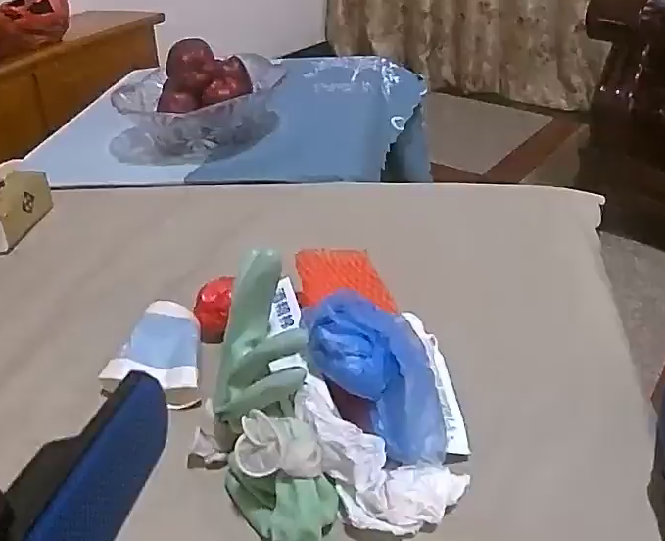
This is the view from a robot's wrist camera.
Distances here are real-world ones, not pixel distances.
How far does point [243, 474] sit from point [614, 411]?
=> 10.3 inches.
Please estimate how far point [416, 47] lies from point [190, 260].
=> 84.1 inches.
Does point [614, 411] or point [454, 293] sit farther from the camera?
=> Point [454, 293].
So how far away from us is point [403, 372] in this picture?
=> 13.9 inches.
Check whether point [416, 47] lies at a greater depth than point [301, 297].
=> Yes.
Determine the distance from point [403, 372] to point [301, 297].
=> 5.3 inches.
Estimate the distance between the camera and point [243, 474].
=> 14.1 inches.
